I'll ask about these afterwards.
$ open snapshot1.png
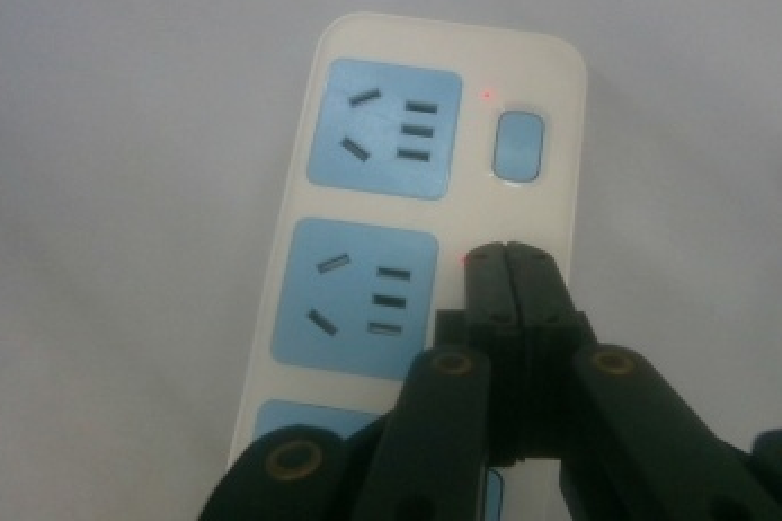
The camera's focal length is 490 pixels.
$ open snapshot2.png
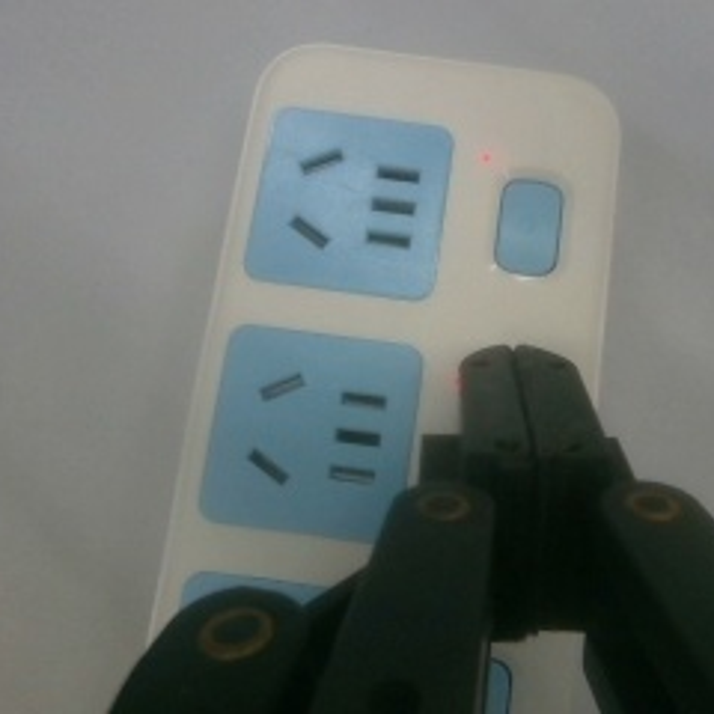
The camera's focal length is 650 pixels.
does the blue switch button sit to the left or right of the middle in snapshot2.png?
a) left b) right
b
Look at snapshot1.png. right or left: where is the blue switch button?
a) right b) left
a
